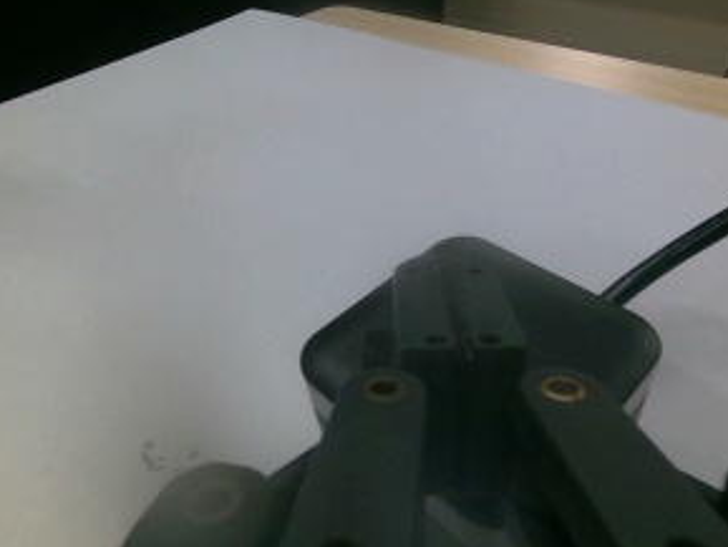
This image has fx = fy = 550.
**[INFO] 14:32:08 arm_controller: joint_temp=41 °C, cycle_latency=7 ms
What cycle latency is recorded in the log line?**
7 ms

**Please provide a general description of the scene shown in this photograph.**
A dark robotic gripper extends from the lower edge of the image over a black object with rounded corners, which rests on a white surface. A black cable runs off to the right, and a light wood-coloured edge is visible beyond the white surface. The background at the upper left is very dark.

**In the actual world, point x=477, y=270 is how far from the point at x=598, y=333?**
3.3 cm

**please estimate depth for point x=117, y=470**
17.1 cm

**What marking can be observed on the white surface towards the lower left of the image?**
Small, dark smudges

**does the point at x=598, y=333 exceed 21 cm in distance from the camera**
nope

**What's the depth to point x=255, y=61?**
42.0 cm

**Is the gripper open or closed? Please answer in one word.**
Closed

